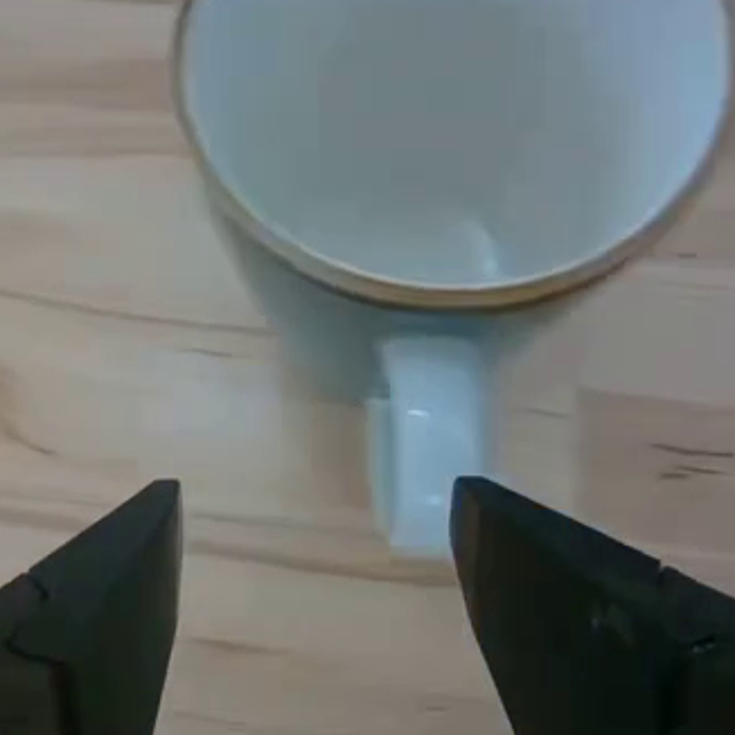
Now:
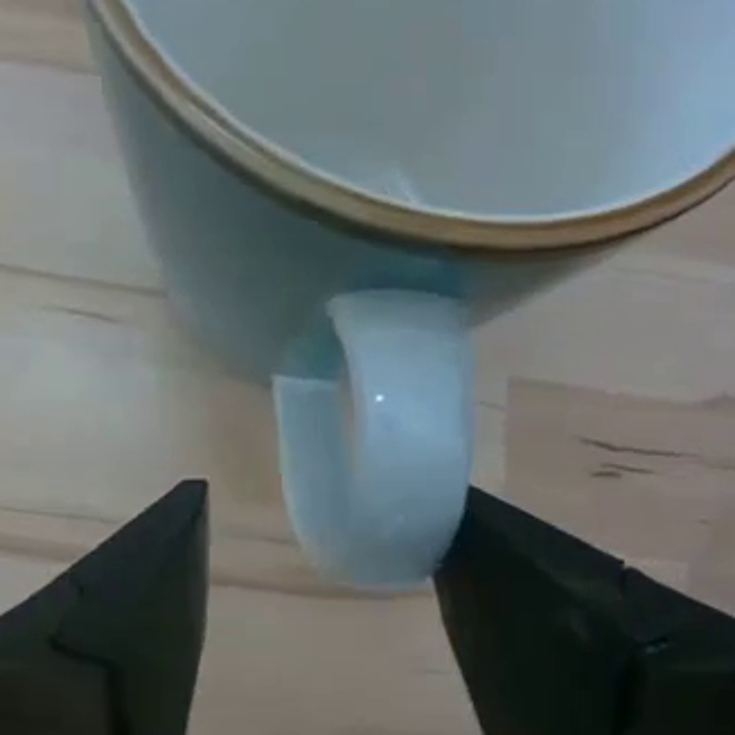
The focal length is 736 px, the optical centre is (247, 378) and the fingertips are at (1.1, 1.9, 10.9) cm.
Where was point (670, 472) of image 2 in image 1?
out of view
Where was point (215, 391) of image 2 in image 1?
[315, 410]
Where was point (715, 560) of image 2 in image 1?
out of view
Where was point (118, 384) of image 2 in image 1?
[242, 407]
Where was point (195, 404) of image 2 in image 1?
[299, 422]
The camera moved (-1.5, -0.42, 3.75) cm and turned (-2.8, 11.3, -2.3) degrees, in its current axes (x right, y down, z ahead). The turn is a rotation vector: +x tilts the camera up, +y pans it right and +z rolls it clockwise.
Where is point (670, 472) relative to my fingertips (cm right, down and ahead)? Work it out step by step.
Same point in image 1: out of view, so can't triangulate
Estimated depth: about 19.5 cm
Right of the camera = (x - centre x) * depth / focal length = (670 - 247) * 19.5 / 736 = 11.2 cm
Down from the camera = (y - centre y) * depth / focal length = (472 - 378) * 19.5 / 736 = 2.5 cm
From the fingertips = (right, down, depth) - fingertips = (11.2, 2.5, 19.5) - (1.1, 1.9, 10.9) = (10.1, 0.6, 8.6) cm
Between the fingers? no
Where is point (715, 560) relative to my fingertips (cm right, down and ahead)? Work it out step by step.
Same point in image 1: out of view, so can't triangulate
Estimated depth: about 19.1 cm
Right of the camera: about 12.3 cm
Down from the camera: about 4.8 cm
From the fingertips = (right, down, depth) - fingertips = (12.3, 4.8, 19.1) - (1.1, 1.9, 10.9) = (11.2, 2.9, 8.2) cm
Between the fingers? no
